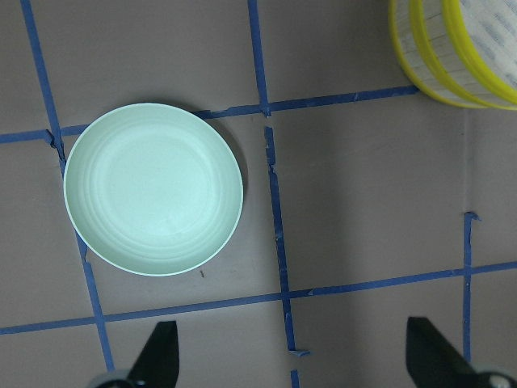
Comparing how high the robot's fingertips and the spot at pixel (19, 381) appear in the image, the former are higher.
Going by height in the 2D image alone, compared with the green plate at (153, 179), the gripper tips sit lower.
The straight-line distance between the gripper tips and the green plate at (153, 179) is 0.322 metres.
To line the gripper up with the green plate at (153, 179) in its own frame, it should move 0.140 metres to the left and 0.044 metres up.
